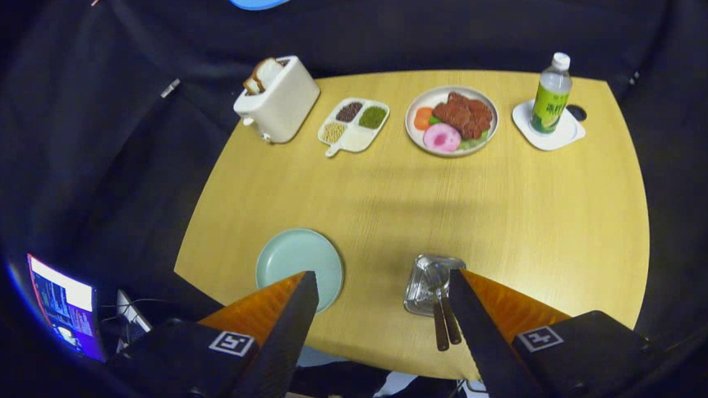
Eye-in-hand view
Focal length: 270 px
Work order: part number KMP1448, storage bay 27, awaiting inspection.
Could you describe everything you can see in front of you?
A light wooden table holds a white toaster with bread in it, a divided dish of small grain-like pieces, a plate of food, a bottle with a green label and an empty pale green plate. Near the front is a small metal tray with dark-handled utensils. Dark fabric surrounds the table, and a lit screen shows at the lower left.

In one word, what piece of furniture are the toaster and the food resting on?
Table

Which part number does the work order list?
KMP1448

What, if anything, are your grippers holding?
Nothing that I can see

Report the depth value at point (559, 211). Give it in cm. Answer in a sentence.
From the lens, point (559, 211) is about 37.8 cm away.

